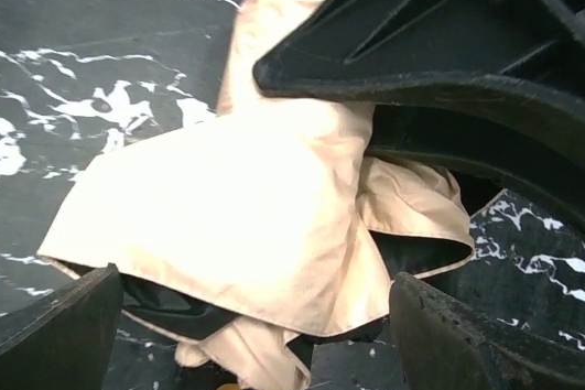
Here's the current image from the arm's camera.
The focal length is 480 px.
[request] By how much should the gripper move forward to bring its tips level with the beige fabric at pixel [242, 213]?
[reply] About 1.3 cm, forward only.
